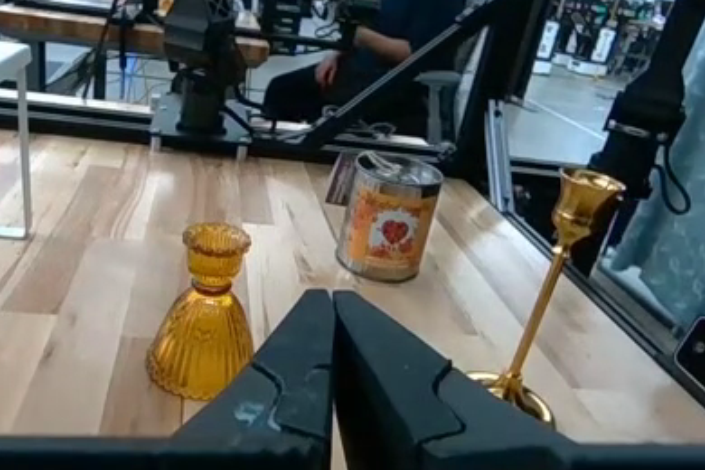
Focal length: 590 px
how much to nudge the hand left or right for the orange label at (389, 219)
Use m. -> Estimate: 0.080 meters right.
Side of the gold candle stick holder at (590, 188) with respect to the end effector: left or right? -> I'd say right.
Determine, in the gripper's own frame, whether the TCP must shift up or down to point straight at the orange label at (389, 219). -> For pointing at the orange label at (389, 219), the required vertical shift in the tool frame is down.
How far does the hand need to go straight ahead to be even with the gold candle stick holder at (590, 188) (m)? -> Estimated 0.193 meters.
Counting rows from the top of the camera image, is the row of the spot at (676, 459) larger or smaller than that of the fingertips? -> The row number is larger for the spot at (676, 459).
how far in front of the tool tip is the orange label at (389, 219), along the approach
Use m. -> 0.365 meters from the fingertips.
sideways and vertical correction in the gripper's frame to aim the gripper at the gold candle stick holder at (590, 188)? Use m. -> Move the gripper 0.149 meters right and 0.028 meters down.
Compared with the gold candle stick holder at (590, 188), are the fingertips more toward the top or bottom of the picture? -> The fingertips are closer to the bottom edge than the gold candle stick holder at (590, 188).
